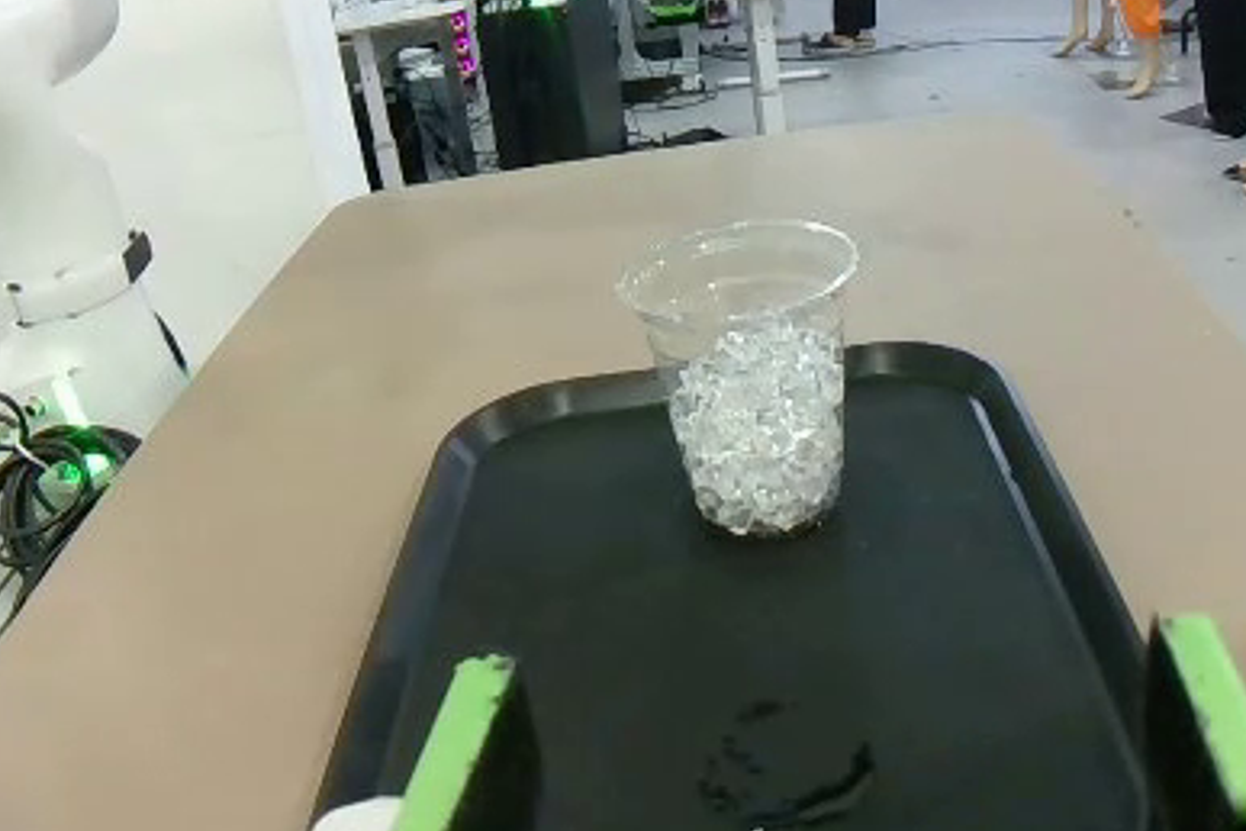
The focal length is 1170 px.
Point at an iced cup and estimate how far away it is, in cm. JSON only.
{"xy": [748, 372], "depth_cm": 39.6}
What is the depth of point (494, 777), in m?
0.116
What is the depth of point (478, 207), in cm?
90.0
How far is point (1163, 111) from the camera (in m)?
4.042
